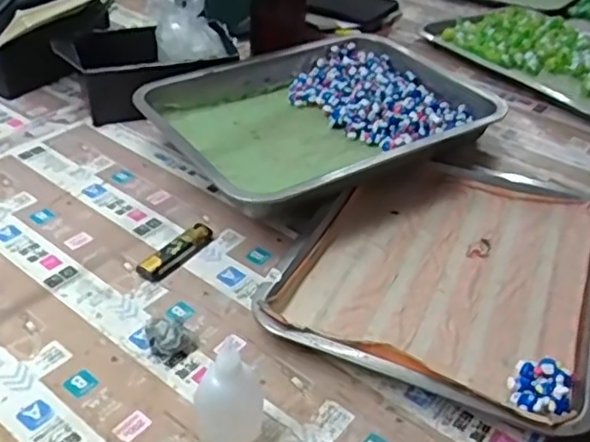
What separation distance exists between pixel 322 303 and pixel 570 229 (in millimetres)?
258

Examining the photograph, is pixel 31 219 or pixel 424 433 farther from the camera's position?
pixel 31 219

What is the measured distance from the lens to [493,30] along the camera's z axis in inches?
34.03

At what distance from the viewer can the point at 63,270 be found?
548 mm

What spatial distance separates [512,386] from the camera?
0.46 m

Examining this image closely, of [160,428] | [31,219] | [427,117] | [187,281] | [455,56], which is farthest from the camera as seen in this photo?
[455,56]

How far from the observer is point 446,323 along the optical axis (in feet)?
1.70

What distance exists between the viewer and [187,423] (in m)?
0.43

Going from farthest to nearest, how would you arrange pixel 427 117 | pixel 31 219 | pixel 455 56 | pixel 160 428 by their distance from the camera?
pixel 455 56 > pixel 427 117 > pixel 31 219 > pixel 160 428

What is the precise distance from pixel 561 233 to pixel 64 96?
589 millimetres

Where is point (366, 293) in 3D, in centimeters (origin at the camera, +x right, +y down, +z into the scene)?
(6.1, 6.1, 54.1)

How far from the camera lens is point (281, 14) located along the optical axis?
811 mm

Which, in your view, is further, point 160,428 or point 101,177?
point 101,177

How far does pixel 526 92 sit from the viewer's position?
2.511 feet

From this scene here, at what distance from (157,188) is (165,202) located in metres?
0.03

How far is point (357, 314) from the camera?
1.708 feet

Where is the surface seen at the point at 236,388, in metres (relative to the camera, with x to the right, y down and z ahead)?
(-0.036, 0.103, 0.391)

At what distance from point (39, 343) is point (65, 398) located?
61mm

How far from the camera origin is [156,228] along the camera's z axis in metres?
0.60

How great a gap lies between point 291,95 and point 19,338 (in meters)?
0.42

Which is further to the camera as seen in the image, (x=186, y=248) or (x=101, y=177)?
(x=101, y=177)

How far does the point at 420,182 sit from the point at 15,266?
1.288 feet

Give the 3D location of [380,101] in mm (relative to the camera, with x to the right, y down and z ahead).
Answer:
(94, -132, 707)
